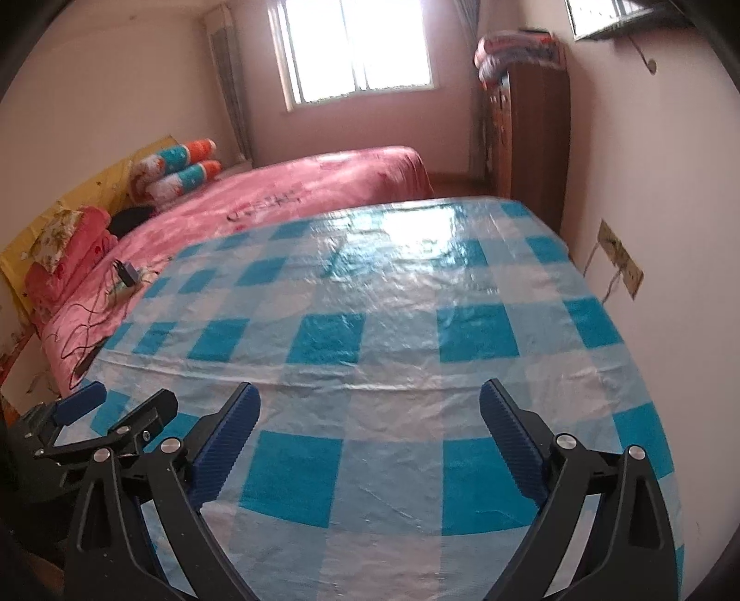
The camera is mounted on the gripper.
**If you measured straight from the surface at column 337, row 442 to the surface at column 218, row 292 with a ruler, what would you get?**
24.4 cm

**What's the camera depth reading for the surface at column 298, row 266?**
31.3 cm

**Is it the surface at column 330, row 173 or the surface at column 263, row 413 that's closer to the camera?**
The surface at column 263, row 413

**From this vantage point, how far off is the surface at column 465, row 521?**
10.3 cm

